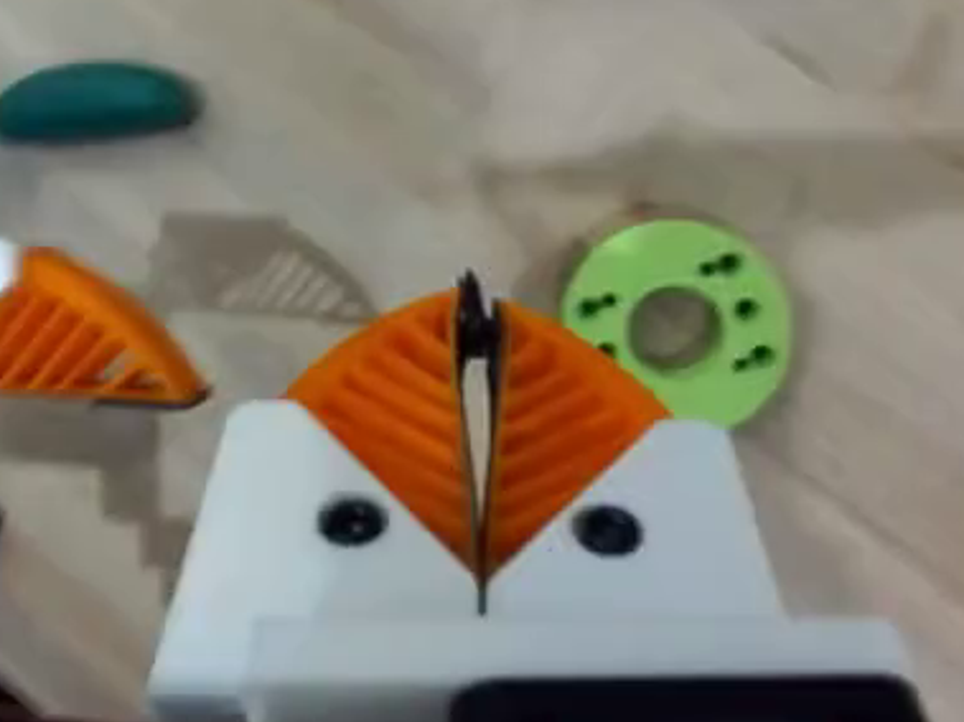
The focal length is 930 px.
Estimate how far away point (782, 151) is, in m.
0.369
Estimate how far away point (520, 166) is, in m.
0.381
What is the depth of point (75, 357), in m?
0.241
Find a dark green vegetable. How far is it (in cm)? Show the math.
Pixel: (95, 100)
Edges: (88, 61), (96, 142)
Span in pixels = sqrt((96 - 88)**2 + (142 - 61)**2) = 81 px
True span ~ 3.3 cm
Depth = focal length * true span / span in pixels = 930 * 3.3 / 81 = 37.9 cm
